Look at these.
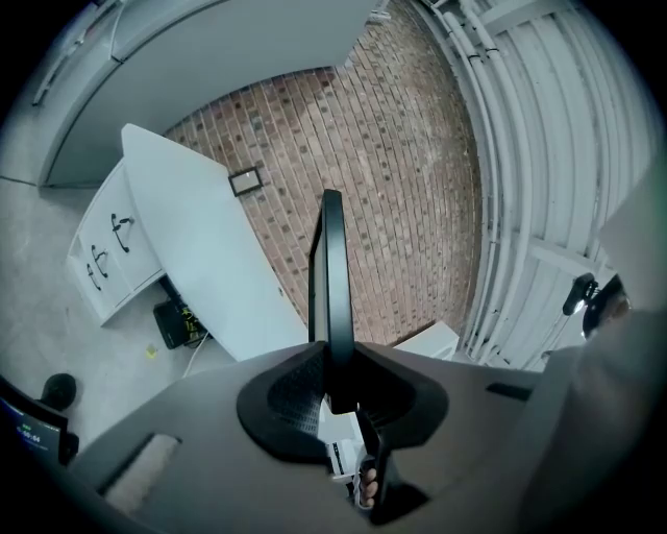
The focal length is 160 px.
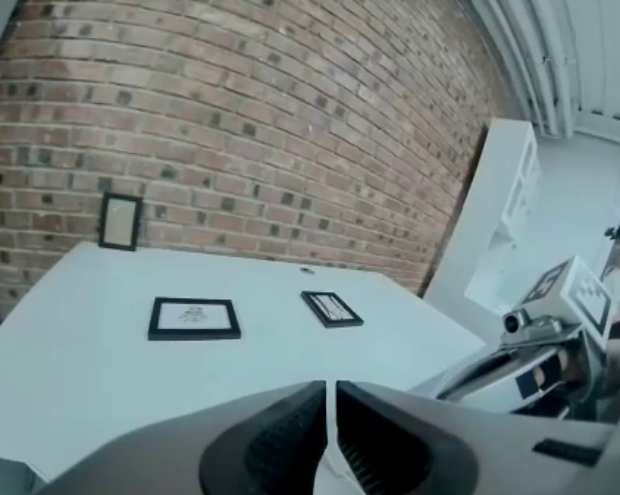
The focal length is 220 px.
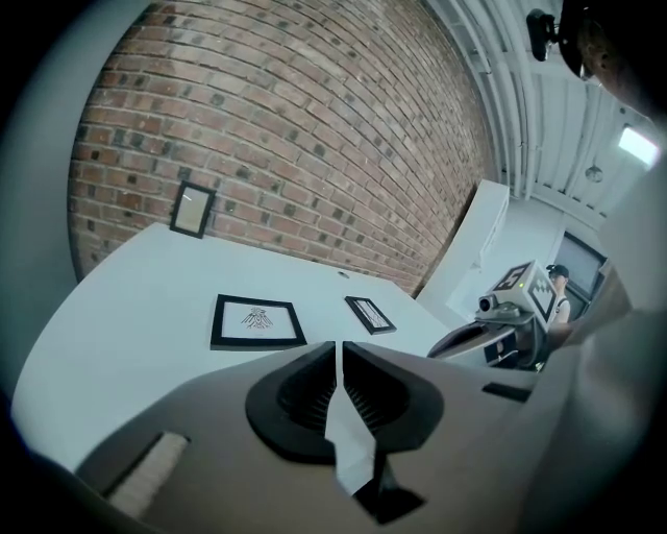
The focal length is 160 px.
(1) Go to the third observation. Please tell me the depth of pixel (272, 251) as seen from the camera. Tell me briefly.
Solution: The depth is 57.2 cm.
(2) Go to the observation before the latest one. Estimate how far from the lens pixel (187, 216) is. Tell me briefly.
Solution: Its depth is about 64.0 cm.
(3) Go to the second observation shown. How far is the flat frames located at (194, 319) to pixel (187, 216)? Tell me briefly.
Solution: The distance is about 39.0 cm.
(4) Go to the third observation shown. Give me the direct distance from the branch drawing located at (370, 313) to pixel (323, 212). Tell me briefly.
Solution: ~41.4 cm
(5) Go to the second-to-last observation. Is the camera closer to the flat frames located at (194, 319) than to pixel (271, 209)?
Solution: Yep
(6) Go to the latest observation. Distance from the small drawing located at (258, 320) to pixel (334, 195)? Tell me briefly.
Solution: Best guess: 51.8 cm.
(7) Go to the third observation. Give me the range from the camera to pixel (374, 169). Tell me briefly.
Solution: Close to 60.9 cm.
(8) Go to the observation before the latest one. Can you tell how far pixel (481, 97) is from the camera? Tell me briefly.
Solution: About 108.3 cm.
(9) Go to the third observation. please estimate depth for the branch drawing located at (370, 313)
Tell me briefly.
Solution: About 47.4 cm from the camera.
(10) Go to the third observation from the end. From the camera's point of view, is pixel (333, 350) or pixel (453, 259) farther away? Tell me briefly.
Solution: It would be pixel (453, 259).
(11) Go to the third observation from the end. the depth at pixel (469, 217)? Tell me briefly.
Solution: It's about 109.6 cm away.
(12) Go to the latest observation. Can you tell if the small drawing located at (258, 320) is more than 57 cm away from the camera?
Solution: Nope
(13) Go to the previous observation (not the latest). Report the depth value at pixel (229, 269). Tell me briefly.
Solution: It's 63.8 cm away.
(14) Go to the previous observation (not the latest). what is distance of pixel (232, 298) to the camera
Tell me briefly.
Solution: Roughly 48.8 cm.
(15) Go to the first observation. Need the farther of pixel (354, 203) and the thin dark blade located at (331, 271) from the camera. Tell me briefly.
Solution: Pixel (354, 203) is more distant.
